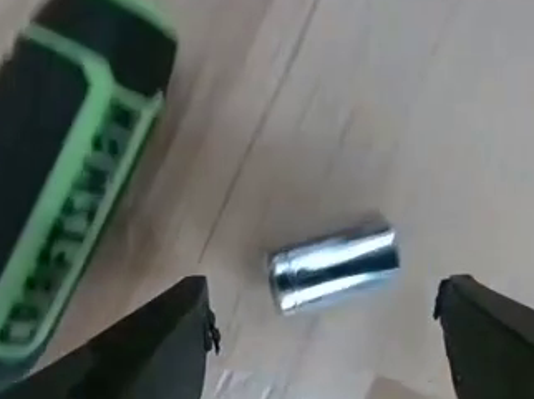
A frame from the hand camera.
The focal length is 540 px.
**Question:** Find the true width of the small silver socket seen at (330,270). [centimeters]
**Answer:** around 1.4 centimeters

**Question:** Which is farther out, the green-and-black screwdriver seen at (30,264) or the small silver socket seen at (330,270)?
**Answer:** the small silver socket

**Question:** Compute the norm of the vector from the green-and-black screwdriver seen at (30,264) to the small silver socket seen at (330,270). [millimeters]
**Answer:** around 62 millimeters

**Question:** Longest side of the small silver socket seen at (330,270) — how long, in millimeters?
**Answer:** around 31 millimeters

